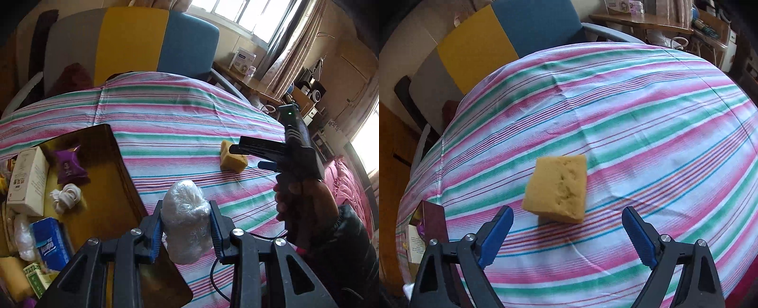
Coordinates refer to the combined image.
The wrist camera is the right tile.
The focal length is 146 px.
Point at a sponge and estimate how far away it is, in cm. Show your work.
Position in the image: (558, 188)
Endpoints: (526, 185), (586, 189)
Size in the image = √((586 − 526)² + (189 − 185)²) = 60 px
Physical size ≈ 6.0 cm
Distance from the camera = focal length × physical size / size in the image = 146 × 6.0 / 60 = 14.6 cm
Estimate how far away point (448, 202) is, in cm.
21.2
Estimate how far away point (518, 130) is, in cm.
23.2
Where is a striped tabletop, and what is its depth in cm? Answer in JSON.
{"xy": [639, 118], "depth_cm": 18.2}
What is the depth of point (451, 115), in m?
0.571
